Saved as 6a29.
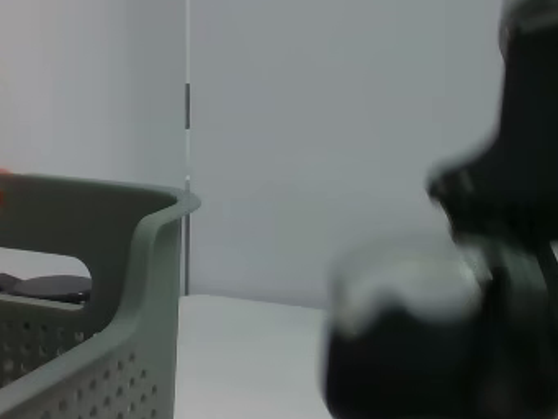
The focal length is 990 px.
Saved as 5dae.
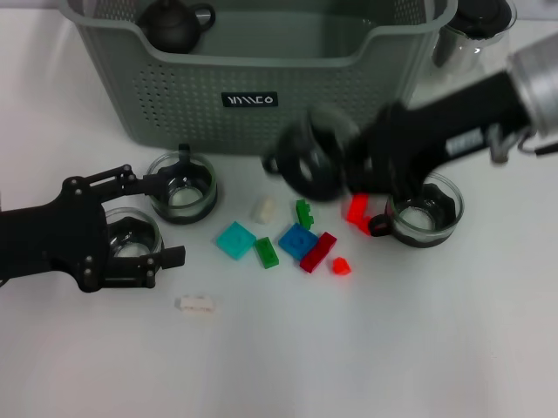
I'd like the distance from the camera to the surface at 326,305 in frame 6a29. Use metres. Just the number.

0.964

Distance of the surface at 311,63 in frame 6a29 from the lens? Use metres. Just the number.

0.920

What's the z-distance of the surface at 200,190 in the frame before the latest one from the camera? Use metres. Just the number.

0.981

